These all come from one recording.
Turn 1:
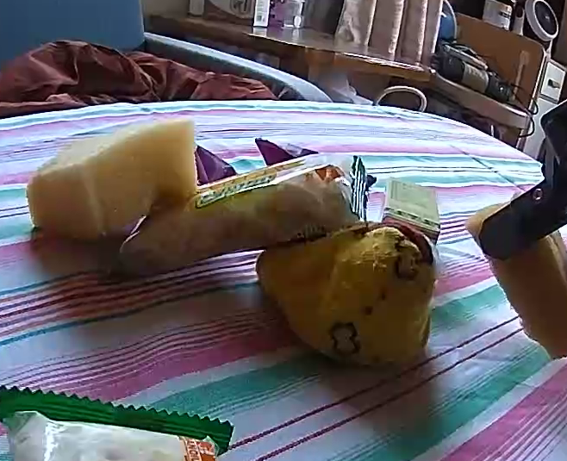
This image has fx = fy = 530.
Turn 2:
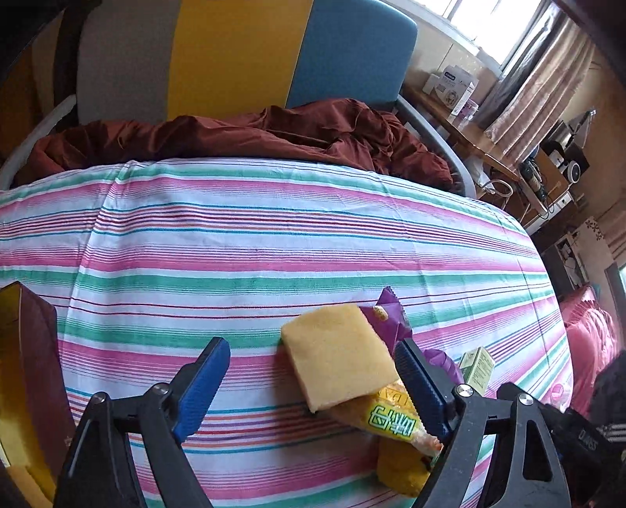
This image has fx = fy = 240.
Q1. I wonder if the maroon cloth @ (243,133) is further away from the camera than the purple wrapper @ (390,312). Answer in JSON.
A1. {"result": true}

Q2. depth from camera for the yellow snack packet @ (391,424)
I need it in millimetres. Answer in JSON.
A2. {"result_mm": 129}

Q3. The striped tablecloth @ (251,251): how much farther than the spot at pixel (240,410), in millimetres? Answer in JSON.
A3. {"result_mm": 62}

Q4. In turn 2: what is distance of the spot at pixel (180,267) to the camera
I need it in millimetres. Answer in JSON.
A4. {"result_mm": 179}

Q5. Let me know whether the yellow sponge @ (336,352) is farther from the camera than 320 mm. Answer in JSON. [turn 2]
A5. {"result": false}

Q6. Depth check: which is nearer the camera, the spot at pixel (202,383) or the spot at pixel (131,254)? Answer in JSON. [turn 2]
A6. {"result": "spot at pixel (202,383)"}

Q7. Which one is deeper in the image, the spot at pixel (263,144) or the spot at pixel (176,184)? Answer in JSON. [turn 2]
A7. {"result": "spot at pixel (263,144)"}

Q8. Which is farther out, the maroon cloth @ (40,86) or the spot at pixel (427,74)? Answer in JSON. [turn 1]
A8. {"result": "spot at pixel (427,74)"}

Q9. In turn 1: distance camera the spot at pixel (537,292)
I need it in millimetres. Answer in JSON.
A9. {"result_mm": 211}

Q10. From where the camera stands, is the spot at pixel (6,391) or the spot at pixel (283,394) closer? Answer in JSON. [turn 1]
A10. {"result": "spot at pixel (6,391)"}

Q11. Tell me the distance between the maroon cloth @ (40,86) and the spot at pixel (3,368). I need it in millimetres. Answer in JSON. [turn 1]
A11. {"result_mm": 469}

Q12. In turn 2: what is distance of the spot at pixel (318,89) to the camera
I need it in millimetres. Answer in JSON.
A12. {"result_mm": 585}

